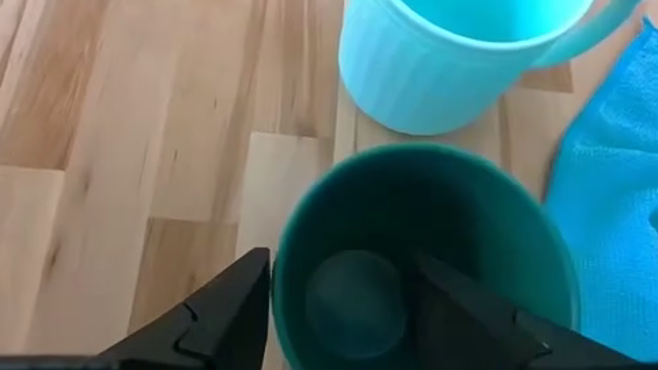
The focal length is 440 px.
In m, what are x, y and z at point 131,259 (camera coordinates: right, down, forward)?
(-0.093, 0.035, 0.200)

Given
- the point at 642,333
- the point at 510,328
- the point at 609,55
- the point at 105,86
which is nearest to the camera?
the point at 510,328

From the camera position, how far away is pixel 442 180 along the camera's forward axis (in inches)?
4.96

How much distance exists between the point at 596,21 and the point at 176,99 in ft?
0.66

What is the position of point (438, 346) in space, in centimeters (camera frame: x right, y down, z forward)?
(2.1, 3.1, 8.4)

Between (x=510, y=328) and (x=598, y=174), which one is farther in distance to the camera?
(x=598, y=174)

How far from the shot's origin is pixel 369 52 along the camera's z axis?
0.18 m

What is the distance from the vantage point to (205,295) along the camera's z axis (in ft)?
0.25

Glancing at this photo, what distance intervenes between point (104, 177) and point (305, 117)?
0.345 feet

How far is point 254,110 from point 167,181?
0.06 meters

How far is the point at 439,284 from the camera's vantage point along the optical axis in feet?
0.27

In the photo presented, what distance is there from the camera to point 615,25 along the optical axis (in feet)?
0.65

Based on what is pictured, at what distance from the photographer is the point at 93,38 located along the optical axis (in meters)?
0.23

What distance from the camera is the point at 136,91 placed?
0.742ft

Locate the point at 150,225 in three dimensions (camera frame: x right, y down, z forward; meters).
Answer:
(-0.086, 0.019, 0.206)

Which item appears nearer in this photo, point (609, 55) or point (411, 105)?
point (411, 105)

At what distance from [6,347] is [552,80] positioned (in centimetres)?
30.7

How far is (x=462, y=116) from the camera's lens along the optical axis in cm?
21.0

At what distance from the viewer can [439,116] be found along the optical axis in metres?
0.20

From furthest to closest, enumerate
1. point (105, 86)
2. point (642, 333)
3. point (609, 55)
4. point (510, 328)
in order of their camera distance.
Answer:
1. point (609, 55)
2. point (105, 86)
3. point (642, 333)
4. point (510, 328)

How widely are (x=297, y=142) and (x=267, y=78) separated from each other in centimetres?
4.0

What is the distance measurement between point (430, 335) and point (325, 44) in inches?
7.62

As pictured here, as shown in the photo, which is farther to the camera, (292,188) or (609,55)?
(609,55)
